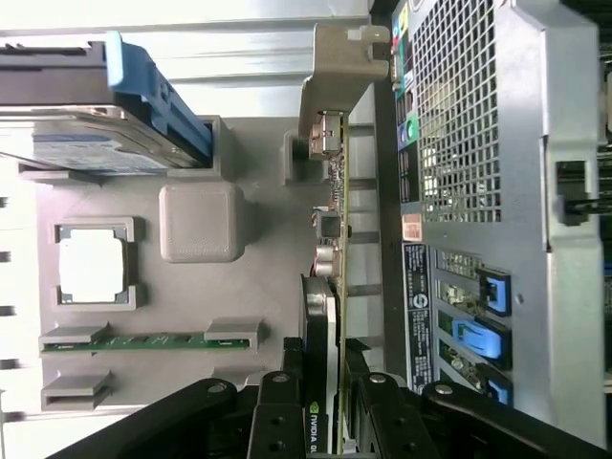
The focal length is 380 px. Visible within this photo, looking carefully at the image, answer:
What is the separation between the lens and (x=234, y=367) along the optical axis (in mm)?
278

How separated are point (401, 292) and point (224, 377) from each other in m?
0.144

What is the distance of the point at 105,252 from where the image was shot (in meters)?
0.258

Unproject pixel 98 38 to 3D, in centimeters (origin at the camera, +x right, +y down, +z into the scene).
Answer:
(-15.2, -14.4, 27.5)

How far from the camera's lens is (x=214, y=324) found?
0.275m

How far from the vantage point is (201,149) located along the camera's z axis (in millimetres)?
220

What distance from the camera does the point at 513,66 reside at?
5.09 inches

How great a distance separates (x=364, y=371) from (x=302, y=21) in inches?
10.10

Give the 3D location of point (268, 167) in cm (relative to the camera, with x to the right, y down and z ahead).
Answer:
(-2.7, -4.9, 27.8)

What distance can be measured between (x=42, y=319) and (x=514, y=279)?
30.4cm

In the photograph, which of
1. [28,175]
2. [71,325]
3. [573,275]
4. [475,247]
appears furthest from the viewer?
[71,325]

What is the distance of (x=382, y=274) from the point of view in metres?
0.271

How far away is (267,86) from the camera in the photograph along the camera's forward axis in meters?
0.279

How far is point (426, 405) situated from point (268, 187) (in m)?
0.207

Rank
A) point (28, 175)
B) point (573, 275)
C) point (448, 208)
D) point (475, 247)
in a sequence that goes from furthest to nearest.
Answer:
1. point (28, 175)
2. point (448, 208)
3. point (475, 247)
4. point (573, 275)

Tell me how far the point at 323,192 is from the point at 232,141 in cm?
7.6

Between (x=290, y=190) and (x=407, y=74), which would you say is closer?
(x=407, y=74)

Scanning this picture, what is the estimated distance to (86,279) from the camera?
258 mm

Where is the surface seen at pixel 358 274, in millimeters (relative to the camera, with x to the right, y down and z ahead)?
(40, 31, 286)

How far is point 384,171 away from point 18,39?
286 mm

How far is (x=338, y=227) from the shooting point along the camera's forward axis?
5.69 inches

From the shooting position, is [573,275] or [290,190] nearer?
[573,275]
